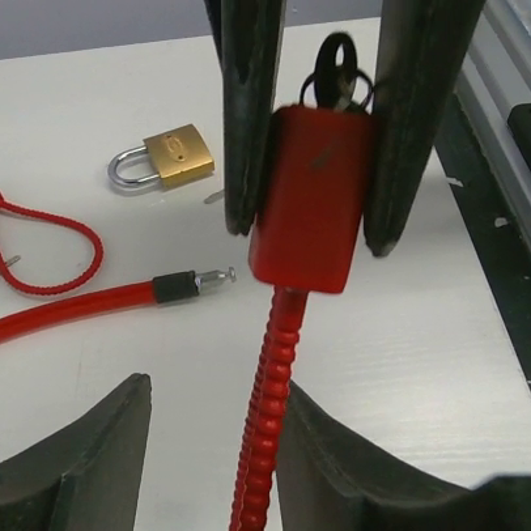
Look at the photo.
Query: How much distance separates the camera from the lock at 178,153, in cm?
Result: 36.2 cm
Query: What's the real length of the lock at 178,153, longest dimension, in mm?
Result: 73 mm
